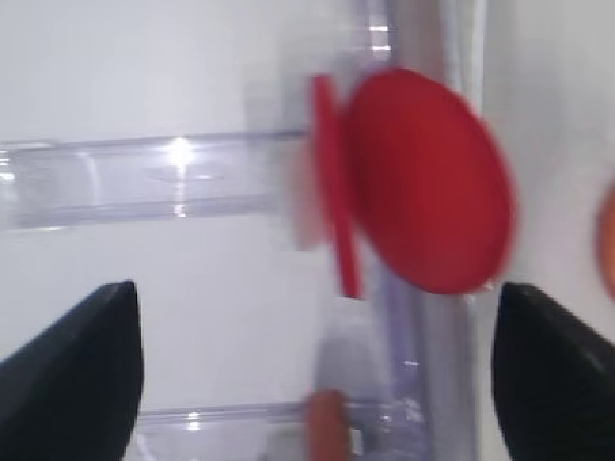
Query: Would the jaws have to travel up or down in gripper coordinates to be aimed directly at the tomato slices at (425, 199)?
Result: Down.
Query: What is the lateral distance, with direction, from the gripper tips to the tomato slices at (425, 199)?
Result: Right: 3.6 cm.
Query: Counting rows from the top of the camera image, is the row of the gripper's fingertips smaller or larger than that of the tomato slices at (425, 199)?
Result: Larger.
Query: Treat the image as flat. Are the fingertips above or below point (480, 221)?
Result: Below.
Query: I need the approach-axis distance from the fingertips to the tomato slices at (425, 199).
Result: 8.9 cm.
